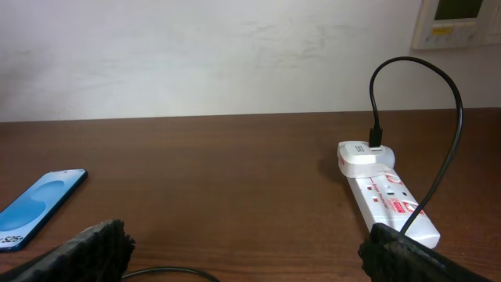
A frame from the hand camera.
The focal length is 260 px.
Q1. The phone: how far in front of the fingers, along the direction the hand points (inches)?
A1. 7.6 inches

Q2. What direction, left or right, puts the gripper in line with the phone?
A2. Left

